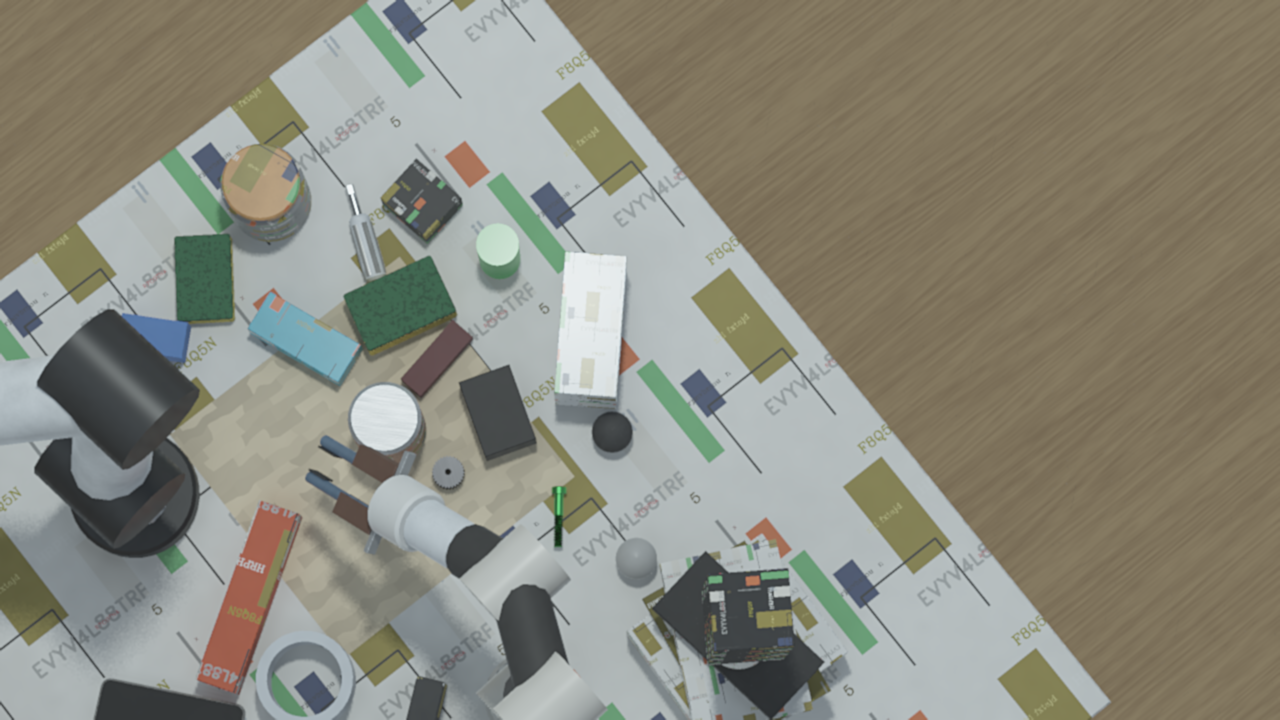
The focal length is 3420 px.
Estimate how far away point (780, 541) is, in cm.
352.4
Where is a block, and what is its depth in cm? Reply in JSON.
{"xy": [437, 358], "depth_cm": 352.8}
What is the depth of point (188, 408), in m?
3.104
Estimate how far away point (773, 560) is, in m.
3.424
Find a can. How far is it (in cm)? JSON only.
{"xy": [387, 420], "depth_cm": 342.7}
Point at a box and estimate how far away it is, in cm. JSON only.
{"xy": [421, 201], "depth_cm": 353.1}
